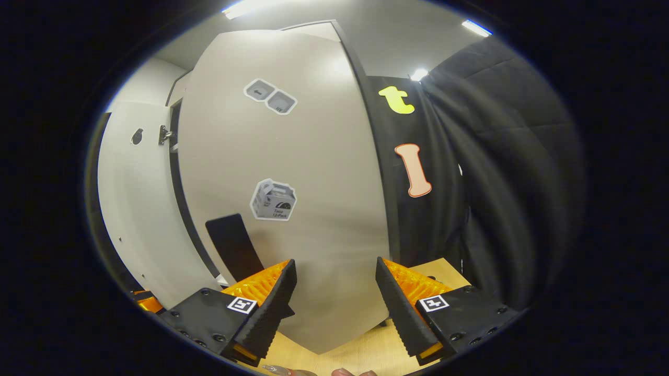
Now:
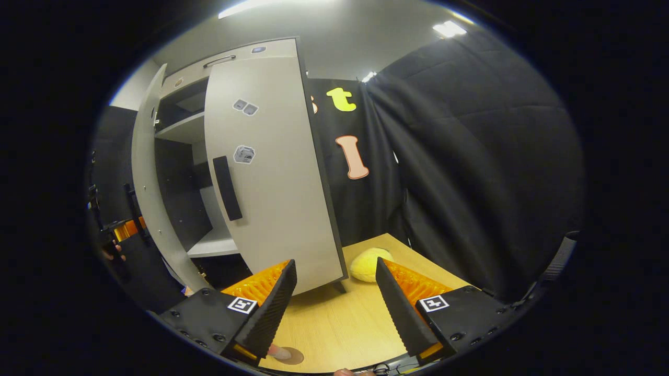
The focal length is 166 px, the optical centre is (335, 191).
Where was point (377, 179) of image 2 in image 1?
[439, 195]
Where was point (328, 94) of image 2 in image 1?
[380, 93]
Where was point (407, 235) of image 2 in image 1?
[462, 260]
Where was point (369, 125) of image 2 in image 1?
[430, 131]
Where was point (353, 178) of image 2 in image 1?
[414, 196]
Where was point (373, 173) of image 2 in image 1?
[436, 188]
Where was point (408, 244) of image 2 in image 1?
[460, 269]
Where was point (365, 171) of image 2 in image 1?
[427, 187]
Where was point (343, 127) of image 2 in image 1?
[401, 132]
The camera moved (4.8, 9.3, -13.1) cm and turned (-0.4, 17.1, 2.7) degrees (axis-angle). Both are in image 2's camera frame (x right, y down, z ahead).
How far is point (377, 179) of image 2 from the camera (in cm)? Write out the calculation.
Match in image 1: (439, 195)
Lens distortion: too large to triangulate
Depth by eye ≈ 107.9 cm
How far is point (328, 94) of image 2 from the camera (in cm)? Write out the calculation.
Match in image 1: (380, 93)
Lens distortion: too large to triangulate
Depth by eye ≈ 99.5 cm
